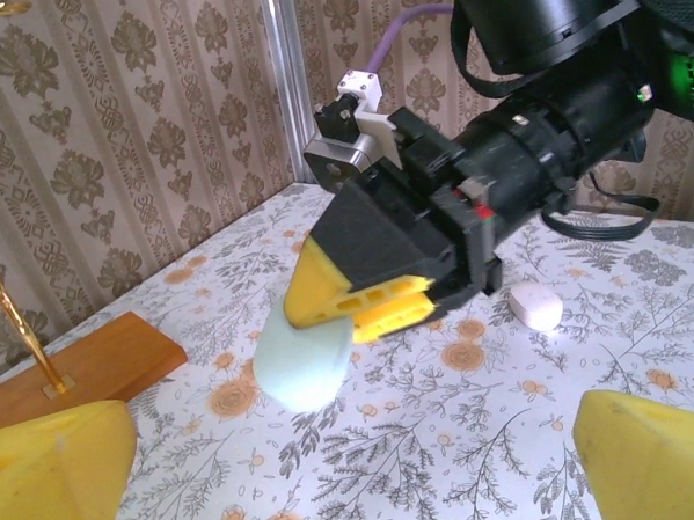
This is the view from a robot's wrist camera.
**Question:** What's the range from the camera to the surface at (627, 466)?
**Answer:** It's 7.8 cm away.

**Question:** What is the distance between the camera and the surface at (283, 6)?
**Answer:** 76.6 cm, roughly.

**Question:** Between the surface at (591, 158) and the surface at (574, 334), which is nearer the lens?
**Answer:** The nearer one is the surface at (591, 158).

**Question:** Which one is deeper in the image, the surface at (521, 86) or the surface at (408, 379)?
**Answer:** Farther: the surface at (408, 379)

